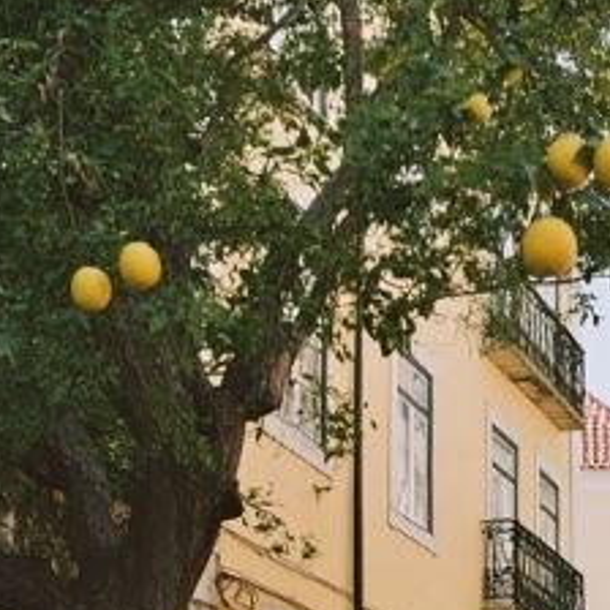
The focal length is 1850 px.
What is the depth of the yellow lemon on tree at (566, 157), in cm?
395.7
